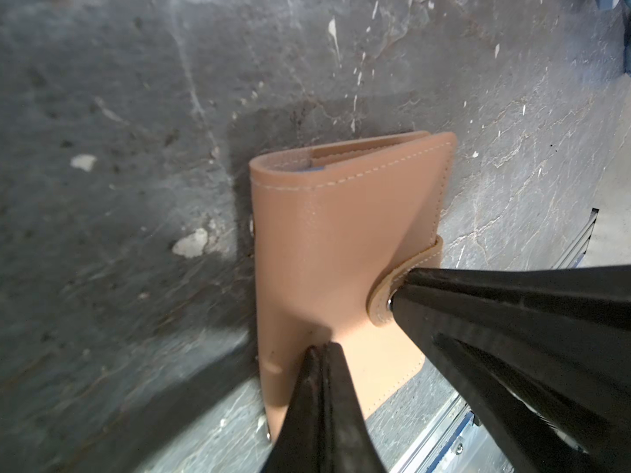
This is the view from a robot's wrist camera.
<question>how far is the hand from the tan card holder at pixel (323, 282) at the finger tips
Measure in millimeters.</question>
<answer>approximately 32 mm</answer>
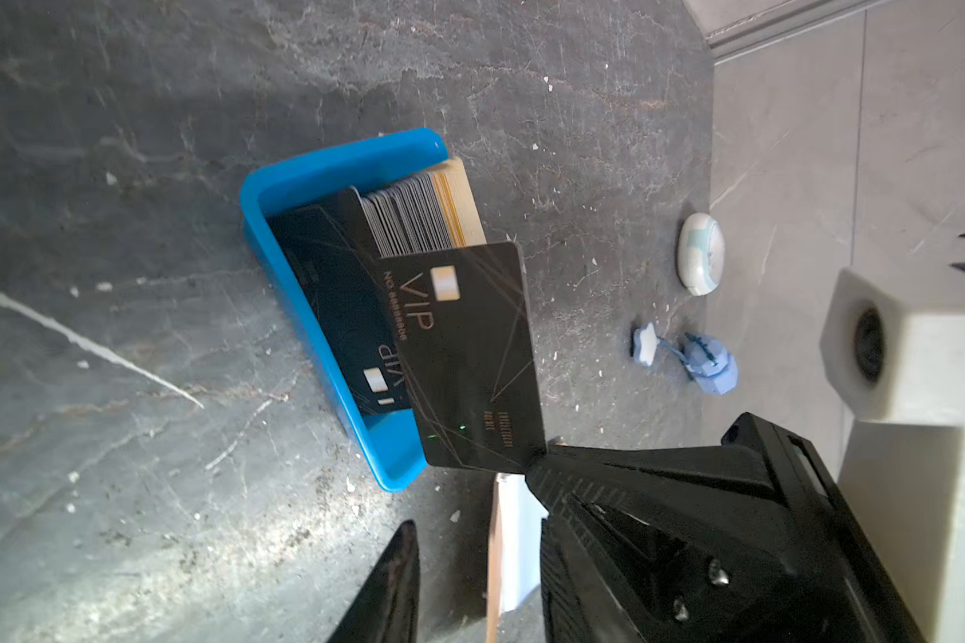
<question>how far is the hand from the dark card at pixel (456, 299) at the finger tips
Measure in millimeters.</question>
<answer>approximately 70 mm</answer>
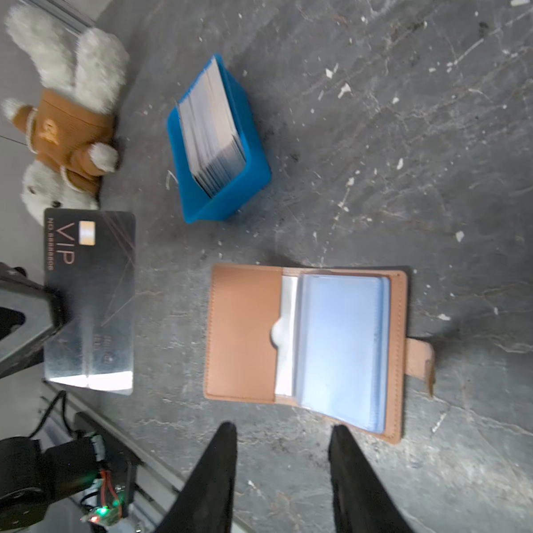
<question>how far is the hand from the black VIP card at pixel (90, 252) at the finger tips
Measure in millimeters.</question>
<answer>approximately 126 mm</answer>
